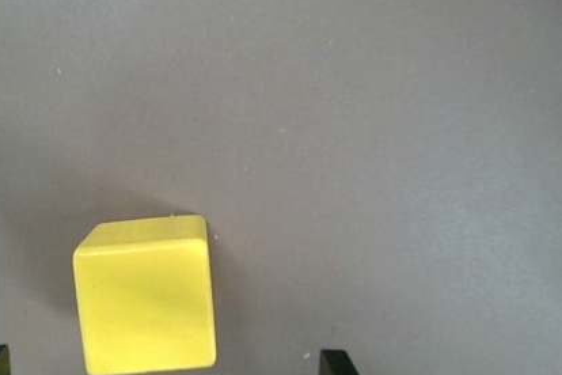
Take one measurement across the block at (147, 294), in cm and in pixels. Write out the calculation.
Actual size ≈ 4.6 cm
Opposite edges: (78, 301), (212, 289)
Size in the image = √((212 - 78)² + (301 - 289)²) = 135 px
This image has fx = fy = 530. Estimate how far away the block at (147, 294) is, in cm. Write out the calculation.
Depth = focal length × actual size / size in the image = 530 × 4.6 / 135 = 18.1 cm
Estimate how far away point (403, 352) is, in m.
0.244
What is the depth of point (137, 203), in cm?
23.4
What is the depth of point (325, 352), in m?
0.142
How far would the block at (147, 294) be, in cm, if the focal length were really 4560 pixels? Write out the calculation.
Depth = focal length × actual size / size in the image = 4560 × 4.6 / 135 = 155.4 cm
